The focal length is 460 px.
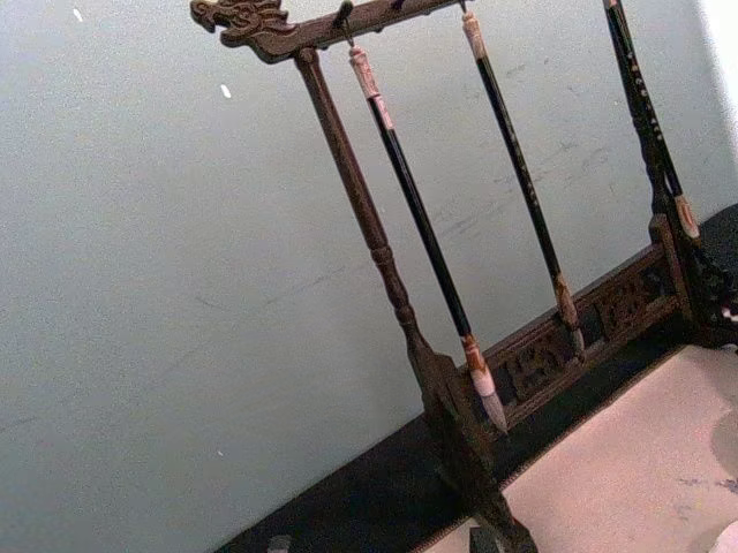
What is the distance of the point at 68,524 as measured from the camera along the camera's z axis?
0.36 m

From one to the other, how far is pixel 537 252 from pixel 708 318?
181mm

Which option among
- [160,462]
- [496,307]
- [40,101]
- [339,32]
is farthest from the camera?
[496,307]

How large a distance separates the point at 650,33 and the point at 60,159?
60.1 cm

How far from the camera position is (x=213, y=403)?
1.281ft

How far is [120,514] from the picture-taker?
0.38 metres

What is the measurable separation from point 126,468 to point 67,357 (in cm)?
10.4

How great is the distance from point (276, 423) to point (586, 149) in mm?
428

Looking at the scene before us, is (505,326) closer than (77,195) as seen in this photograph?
No

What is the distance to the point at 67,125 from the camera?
0.33 metres

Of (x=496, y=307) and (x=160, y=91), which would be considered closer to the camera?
(x=160, y=91)

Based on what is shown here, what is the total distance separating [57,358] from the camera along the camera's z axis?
1.139ft

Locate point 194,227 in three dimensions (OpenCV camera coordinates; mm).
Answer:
(-144, -34, 370)

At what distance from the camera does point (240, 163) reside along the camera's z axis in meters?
0.38

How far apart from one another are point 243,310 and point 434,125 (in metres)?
0.24

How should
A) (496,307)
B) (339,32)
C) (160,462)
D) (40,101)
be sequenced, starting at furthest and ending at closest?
(496,307) > (160,462) > (40,101) > (339,32)

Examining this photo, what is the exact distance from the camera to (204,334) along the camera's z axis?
0.38 m

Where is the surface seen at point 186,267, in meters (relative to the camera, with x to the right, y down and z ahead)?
(-0.151, -0.001, 0.371)

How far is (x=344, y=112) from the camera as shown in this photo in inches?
15.80

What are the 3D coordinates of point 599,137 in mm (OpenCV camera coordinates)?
(251, -145, 497)

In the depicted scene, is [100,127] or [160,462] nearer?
[100,127]

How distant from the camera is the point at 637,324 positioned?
0.32 metres

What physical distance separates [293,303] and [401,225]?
0.12m
